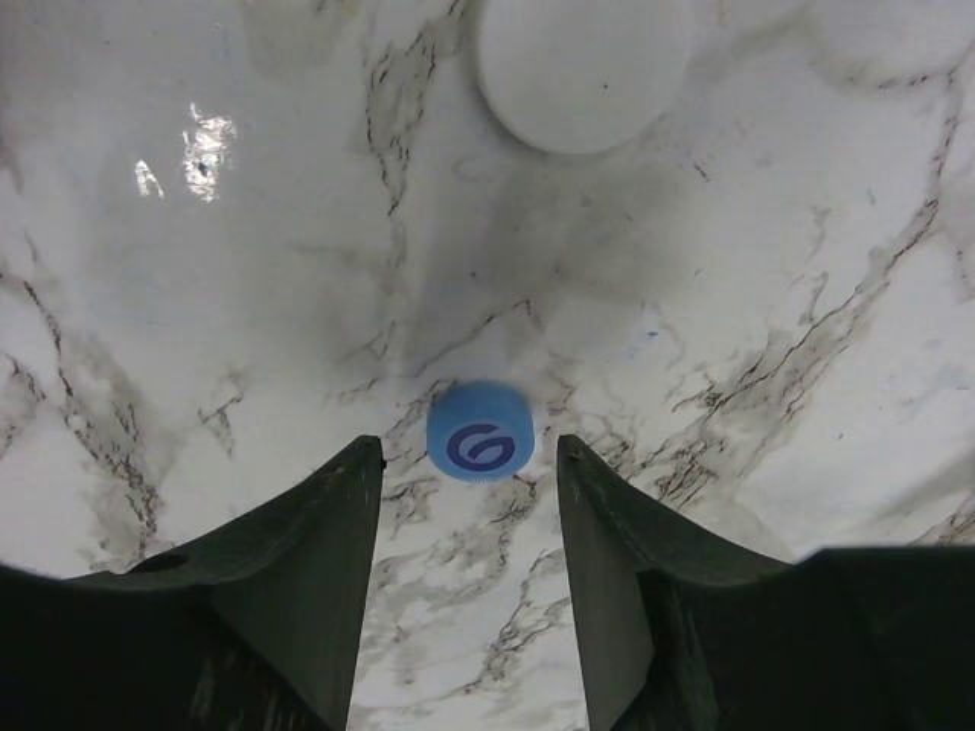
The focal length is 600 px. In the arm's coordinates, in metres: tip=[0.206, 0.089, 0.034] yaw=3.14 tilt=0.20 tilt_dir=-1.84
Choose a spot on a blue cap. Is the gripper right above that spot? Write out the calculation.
Blue cap: at (479, 425)
Going straight down, the gripper lands at: (464, 387)
Offset right in the image ≈ 0.004 m
Offset up in the image ≈ -0.009 m
Image right, in the arm's axes = (cos(yaw), sin(yaw)) = (cos(3.14), sin(3.14)) = (-1.000, 0.002)
Image up, in the arm's axes = (-sin(yaw), cos(yaw)) = (-0.002, -1.000)
Move = offset right × image right + offset up × image up = 0.004 × (-1.000, 0.002) + (-0.009) × (-0.002, -1.000) = (-0.004, 0.009) m
Goal = tip + move = (0.206, 0.089) + (-0.004, 0.009) = (0.202, 0.098) m
Distance to move = √((-0.004)² + 0.009²) = 0.010 m
Lined up (within 0.02 m)? 0.010 < 0.02, so yes
